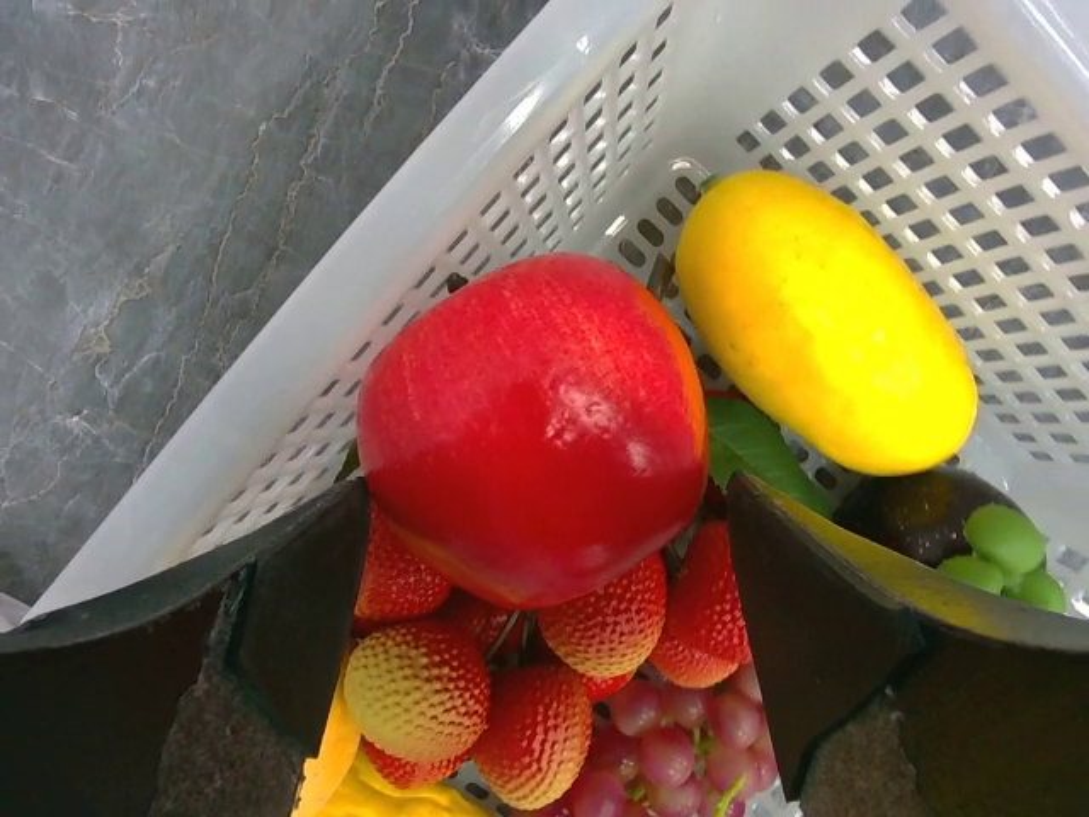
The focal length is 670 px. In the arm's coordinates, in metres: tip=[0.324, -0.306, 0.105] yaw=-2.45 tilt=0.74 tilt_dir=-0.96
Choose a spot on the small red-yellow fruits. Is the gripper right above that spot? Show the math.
Small red-yellow fruits: pixel (564, 622)
Where the gripper would land: (546, 494)
Offset right in the image ≈ 0.005 m
Offset up in the image ≈ -0.041 m
Image right, in the arm's axes = (cos(yaw), sin(yaw)) = (cos(-2.45), sin(-2.45)) = (-0.770, -0.638)
Image up, in the arm's axes = (-sin(yaw), cos(yaw)) = (0.638, -0.770)
Move = offset right * image right + offset up * image up = 0.005 * (-0.770, -0.638) + (-0.041) * (0.638, -0.770) = (-0.030, 0.028) m
Target = tip + move = (0.324, -0.306) + (-0.030, 0.028) = (0.294, -0.278) m
Length of the move = sqrt((-0.030)^2 + 0.028^2) = 0.041 m
Lined up (within 0.02 m)? 0.041 >= 0.02, so no
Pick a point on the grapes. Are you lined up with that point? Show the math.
Grapes: pixel (655, 749)
Where the gripper would land: (546, 494)
Offset right in the image ≈ 0.038 m
Offset up in the image ≈ -0.102 m
Image right, in the arm's axes = (cos(yaw), sin(yaw)) = (cos(-2.45), sin(-2.45)) = (-0.770, -0.638)
Image up, in the arm's axes = (-sin(yaw), cos(yaw)) = (0.638, -0.770)
Move = offset right * image right + offset up * image up = 0.038 * (-0.770, -0.638) + (-0.102) * (0.638, -0.770) = (-0.094, 0.054) m
Target = tip + move = (0.324, -0.306) + (-0.094, 0.054) = (0.230, -0.252) m
Length of the move = sqrt((-0.094)^2 + 0.054^2) = 0.108 m
Lined up (within 0.02 m)? 0.108 >= 0.02, so no
